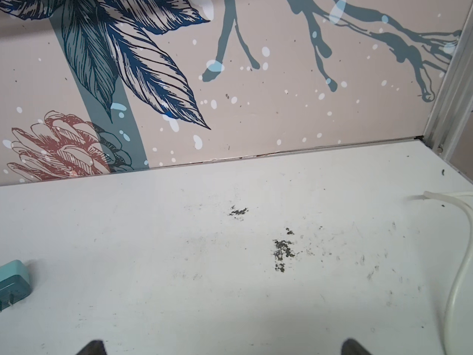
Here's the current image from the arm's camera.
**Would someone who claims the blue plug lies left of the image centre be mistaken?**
no

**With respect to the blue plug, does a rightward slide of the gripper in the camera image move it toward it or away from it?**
away from it

